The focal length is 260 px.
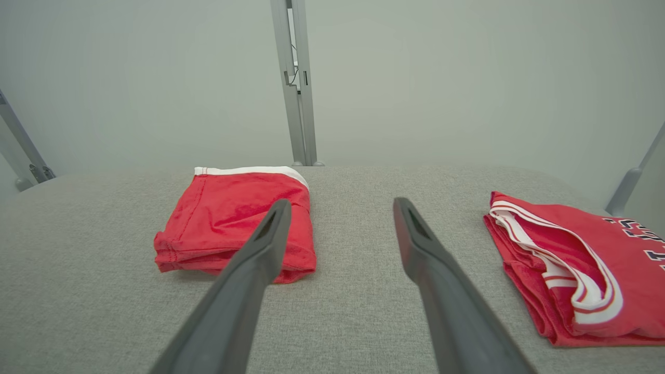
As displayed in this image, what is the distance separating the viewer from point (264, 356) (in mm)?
201

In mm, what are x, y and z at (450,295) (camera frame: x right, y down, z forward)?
(31, 29, 66)

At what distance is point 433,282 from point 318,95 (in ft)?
2.273

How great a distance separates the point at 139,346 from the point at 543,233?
411 mm

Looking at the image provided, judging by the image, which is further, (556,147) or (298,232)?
(556,147)

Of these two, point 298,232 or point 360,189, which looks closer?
point 298,232

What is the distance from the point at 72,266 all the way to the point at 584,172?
1158mm

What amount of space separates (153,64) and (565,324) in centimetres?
96.7

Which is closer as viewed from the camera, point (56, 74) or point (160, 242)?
point (160, 242)

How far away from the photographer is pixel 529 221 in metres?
0.282

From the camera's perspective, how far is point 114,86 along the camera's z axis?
74.3cm

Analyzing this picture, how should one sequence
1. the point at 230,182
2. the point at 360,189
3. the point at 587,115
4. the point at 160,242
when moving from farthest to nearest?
1. the point at 587,115
2. the point at 360,189
3. the point at 230,182
4. the point at 160,242

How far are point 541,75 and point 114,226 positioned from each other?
931 mm

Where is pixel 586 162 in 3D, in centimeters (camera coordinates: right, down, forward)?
(74.7, -6.7, 72.1)

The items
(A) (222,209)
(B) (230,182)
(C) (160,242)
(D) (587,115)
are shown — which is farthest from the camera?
(D) (587,115)

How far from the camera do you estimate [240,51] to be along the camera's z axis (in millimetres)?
665

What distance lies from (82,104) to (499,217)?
3.757 ft

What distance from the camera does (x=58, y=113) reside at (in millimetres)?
805

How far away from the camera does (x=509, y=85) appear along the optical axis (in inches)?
25.22

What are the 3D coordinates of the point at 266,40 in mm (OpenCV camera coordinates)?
(-165, -370, 646)

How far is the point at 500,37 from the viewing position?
1.936 feet

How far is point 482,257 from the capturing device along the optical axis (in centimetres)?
27.3

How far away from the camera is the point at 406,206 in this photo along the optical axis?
98 millimetres
